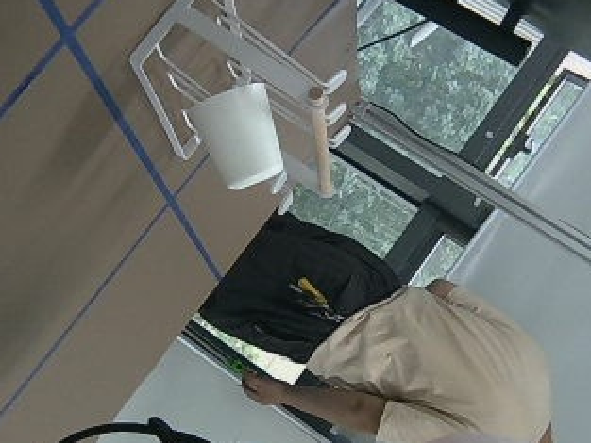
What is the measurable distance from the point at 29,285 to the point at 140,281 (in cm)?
26.9

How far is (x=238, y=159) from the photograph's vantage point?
2.630 feet

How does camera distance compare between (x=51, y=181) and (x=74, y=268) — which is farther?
(x=74, y=268)

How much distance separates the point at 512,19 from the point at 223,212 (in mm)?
506

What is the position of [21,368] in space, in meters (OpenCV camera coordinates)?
(-0.313, 0.169, 1.001)

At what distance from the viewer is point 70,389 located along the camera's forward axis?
1.164 metres

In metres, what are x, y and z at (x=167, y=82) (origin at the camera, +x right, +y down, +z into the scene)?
(-0.131, -0.142, 0.907)

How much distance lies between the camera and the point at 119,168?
0.929m

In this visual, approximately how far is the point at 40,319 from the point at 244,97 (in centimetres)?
36.6

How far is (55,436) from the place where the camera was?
3.995 ft

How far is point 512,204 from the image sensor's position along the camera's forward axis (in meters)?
1.458

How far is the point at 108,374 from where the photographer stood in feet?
4.134

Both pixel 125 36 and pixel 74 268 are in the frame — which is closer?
pixel 125 36

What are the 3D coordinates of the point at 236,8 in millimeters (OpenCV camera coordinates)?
(-62, -228, 952)

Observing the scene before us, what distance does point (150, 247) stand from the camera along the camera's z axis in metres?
1.125

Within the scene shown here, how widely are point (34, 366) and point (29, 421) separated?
119mm

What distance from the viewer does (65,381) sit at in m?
1.134

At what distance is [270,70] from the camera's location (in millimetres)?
804

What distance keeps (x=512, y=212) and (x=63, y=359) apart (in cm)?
77.5

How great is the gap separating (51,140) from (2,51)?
0.136 m
